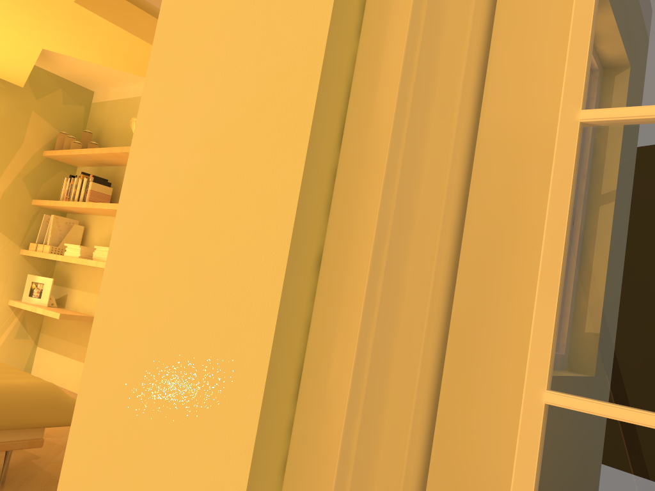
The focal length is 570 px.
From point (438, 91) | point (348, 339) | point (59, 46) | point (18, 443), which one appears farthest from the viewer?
point (59, 46)

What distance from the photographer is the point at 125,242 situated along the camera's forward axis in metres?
0.81

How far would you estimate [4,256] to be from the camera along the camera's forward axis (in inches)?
171

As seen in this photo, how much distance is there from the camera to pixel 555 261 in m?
0.65

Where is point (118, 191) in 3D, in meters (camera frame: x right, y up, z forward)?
(-1.60, 0.41, 4.35)

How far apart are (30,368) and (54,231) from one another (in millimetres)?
1161

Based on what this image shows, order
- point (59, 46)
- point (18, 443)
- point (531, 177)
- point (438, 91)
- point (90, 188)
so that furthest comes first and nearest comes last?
point (90, 188) > point (59, 46) > point (18, 443) > point (438, 91) > point (531, 177)

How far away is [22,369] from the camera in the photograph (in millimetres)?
4513

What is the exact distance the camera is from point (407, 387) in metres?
0.68

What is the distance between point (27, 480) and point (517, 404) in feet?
7.95

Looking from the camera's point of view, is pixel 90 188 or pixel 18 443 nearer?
pixel 18 443

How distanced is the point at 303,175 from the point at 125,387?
38cm

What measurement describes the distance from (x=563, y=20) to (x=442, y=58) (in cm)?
15

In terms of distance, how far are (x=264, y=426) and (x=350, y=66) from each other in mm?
439

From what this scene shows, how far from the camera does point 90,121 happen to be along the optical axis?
4780mm

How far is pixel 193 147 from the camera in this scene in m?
0.76

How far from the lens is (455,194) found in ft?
2.36

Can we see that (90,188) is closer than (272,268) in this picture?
No

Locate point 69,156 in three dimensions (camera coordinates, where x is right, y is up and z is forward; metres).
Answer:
(-1.99, 0.68, 4.38)

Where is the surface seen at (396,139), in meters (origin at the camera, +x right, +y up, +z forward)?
(0.08, 0.12, 0.66)

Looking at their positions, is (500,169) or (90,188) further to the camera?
(90,188)

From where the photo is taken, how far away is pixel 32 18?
117 inches

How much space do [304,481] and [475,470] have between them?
20 cm
